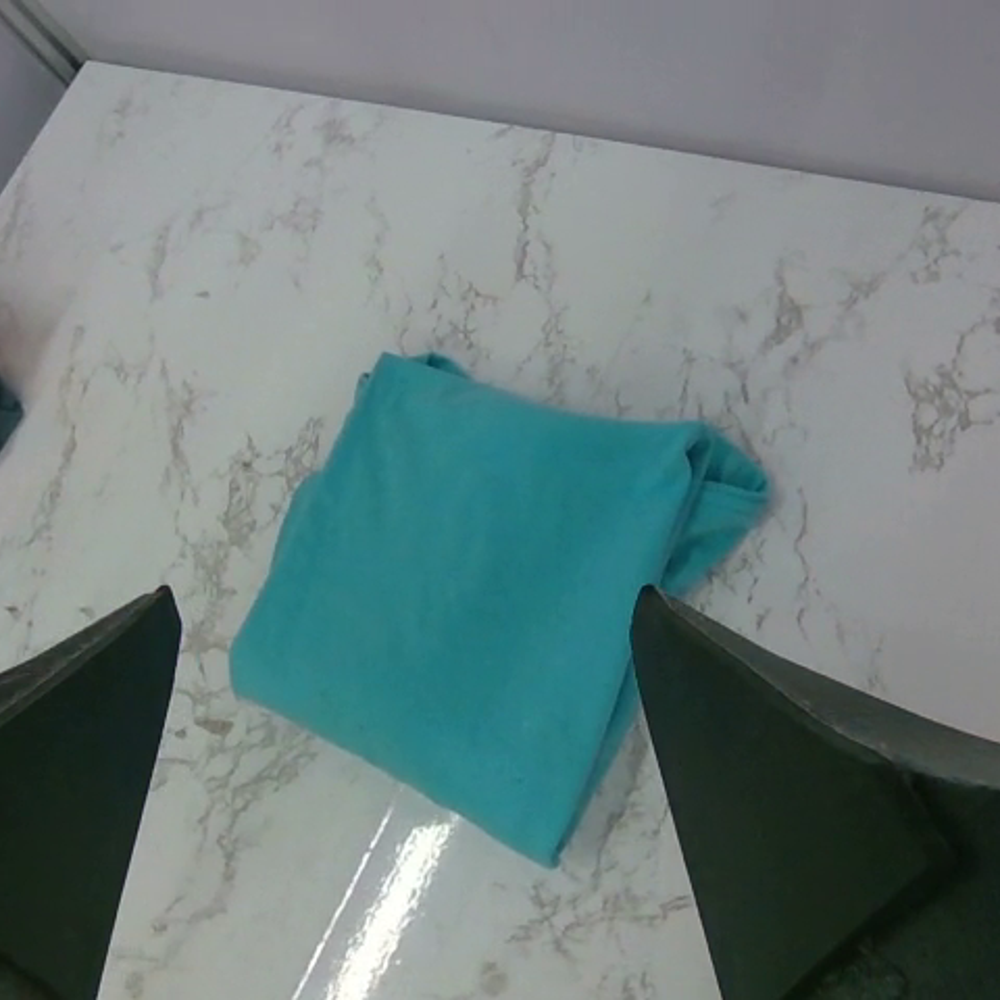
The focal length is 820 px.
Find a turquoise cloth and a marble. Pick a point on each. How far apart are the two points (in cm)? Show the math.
Turquoise cloth: pixel (480, 532), depth ≈ 39.0 cm
Marble: pixel (201, 251), depth ≈ 58.5 cm
Difference across the image ≈ 26.9 cm
Depth difference = 58.5 - 39.0 = 19.5 cm
Distance = √(difference across the image² + depth difference²) = √(26.9² + 19.5²) = 33.2 cm
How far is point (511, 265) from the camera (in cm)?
47.4
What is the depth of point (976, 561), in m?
0.334
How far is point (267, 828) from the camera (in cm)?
41.8
